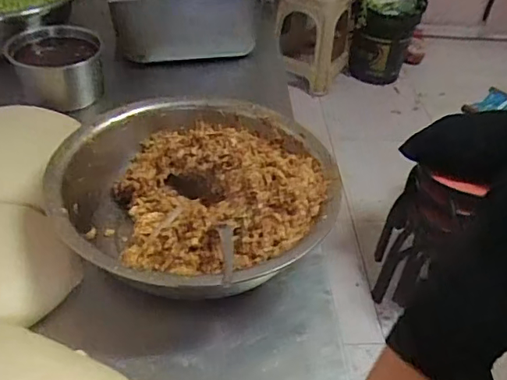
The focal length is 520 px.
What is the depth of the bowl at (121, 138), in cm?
66.7
